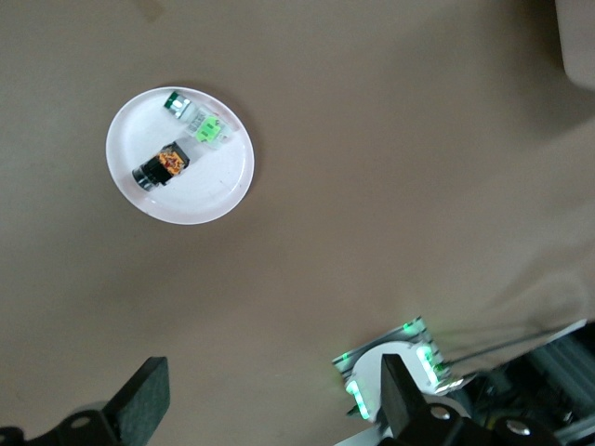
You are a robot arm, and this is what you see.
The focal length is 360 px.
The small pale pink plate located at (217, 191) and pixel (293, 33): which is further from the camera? The small pale pink plate located at (217, 191)
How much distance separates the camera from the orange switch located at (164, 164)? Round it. 45 centimeters
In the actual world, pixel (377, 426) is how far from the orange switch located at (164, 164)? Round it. 54 centimeters
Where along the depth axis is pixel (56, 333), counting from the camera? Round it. 59 centimeters
